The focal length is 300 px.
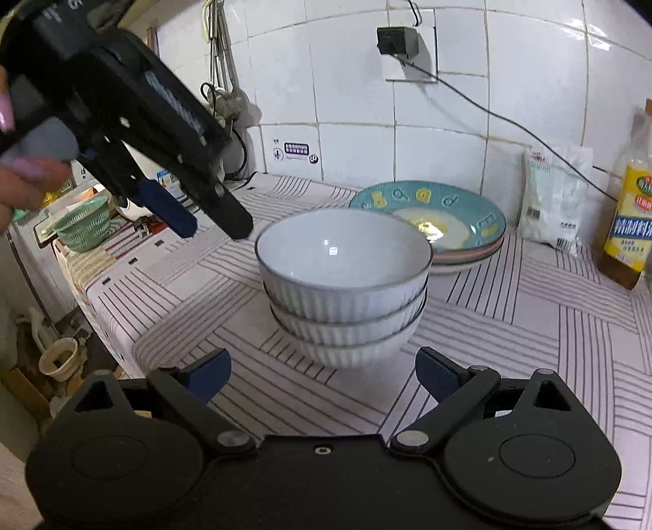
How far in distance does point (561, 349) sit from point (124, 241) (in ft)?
2.192

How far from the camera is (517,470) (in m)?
0.040

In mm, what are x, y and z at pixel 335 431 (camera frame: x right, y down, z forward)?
(9, 101, 189)

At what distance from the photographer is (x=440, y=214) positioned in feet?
1.250

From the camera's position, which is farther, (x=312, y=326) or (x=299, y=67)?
(x=299, y=67)

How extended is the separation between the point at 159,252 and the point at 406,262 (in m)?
0.378

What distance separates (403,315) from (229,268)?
0.248m

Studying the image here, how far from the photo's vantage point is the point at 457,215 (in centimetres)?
37.3

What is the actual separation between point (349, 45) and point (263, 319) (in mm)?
438

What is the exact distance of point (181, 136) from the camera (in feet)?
0.331

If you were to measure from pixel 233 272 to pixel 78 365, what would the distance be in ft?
4.991

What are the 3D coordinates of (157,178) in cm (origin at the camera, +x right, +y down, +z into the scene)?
(-29.9, -19.0, 46.5)

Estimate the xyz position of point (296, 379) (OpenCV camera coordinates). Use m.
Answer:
(-0.020, 0.075, 0.227)

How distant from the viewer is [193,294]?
0.328 metres

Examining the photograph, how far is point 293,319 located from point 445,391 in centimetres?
10.0

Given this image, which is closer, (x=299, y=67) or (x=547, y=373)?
(x=547, y=373)

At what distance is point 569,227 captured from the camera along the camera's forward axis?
0.978 ft

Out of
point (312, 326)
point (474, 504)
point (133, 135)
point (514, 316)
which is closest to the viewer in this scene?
point (474, 504)

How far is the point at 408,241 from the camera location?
217 mm

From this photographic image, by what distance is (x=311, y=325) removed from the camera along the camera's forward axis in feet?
0.562

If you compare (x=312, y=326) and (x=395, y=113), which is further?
(x=395, y=113)

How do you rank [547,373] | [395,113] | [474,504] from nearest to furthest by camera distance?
[474,504] → [547,373] → [395,113]

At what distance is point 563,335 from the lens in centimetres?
22.0
